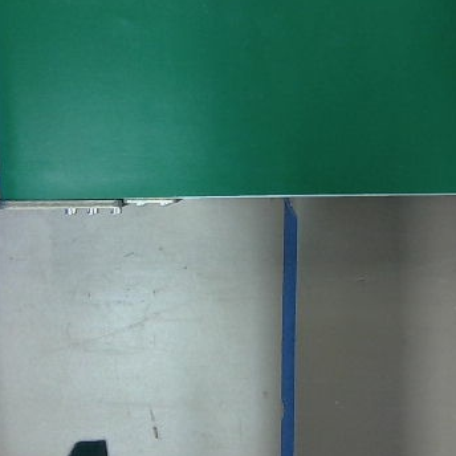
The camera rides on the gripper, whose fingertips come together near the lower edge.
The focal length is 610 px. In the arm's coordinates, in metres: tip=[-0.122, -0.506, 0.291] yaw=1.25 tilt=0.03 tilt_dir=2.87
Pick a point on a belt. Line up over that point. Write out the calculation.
Belt: pixel (330, 58)
Spot straight below the gripper: (274, 273)
Error right in the image ≈ 0.036 m
Error up in the image ≈ 0.143 m
Image right, in the arm's axes = (cos(yaw), sin(yaw)) = (cos(1.25), sin(1.25)) = (0.315, 0.949)
Image up, in the arm's axes = (-sin(yaw), cos(yaw)) = (-0.949, 0.315)
Move = error right × image right + error up × image up = 0.036 × (0.315, 0.949) + 0.143 × (-0.949, 0.315) = (-0.124, 0.079) m
New position = tip + move = (-0.122, -0.506) + (-0.124, 0.079) = (-0.246, -0.427) m
Distance to move = √((-0.124)² + 0.079²) = 0.147 m
Already lined up (within 0.02 m)? 0.147 ≥ 0.02, so no
